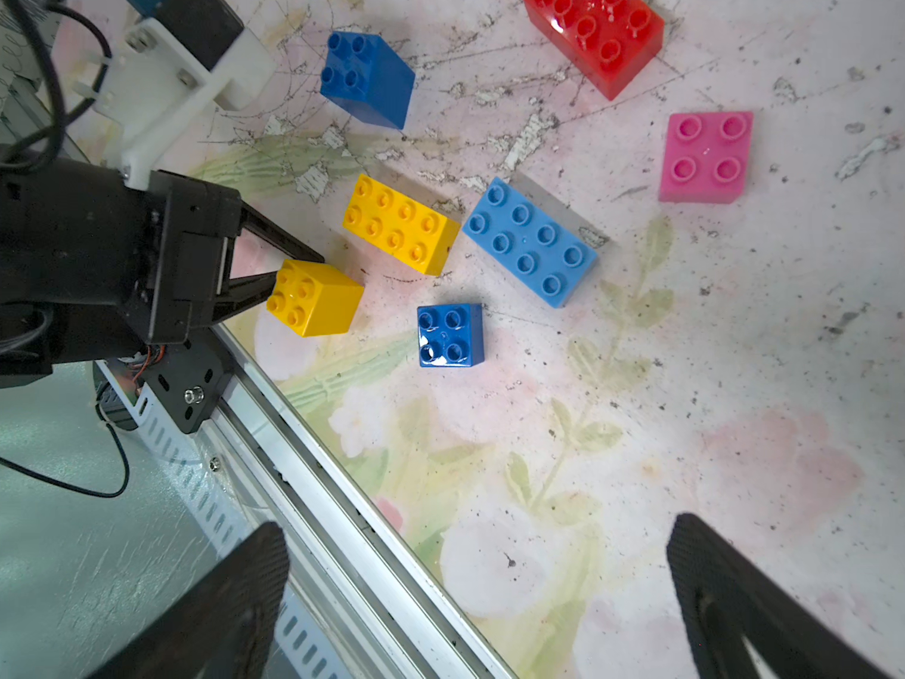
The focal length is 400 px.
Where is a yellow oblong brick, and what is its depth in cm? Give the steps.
Location: (389, 220)
Edge pixels: (349, 201), (448, 252)
Span in the image = √((448 − 349)² + (252 − 201)²) = 111 px
True span ≈ 6.7 cm
Depth = focal length × true span / span in the image = 400 × 6.7 / 111 = 24.1 cm
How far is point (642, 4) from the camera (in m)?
0.178
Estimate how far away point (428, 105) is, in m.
0.240
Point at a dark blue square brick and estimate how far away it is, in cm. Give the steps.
Location: (452, 322)
Edge pixels: (419, 337), (482, 334)
Span in the image = √((482 − 419)² + (337 − 334)²) = 63 px
True span ≈ 3.4 cm
Depth = focal length × true span / span in the image = 400 × 3.4 / 63 = 21.6 cm
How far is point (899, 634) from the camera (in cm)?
16.4
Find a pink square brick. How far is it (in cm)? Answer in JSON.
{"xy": [707, 143], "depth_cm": 16.9}
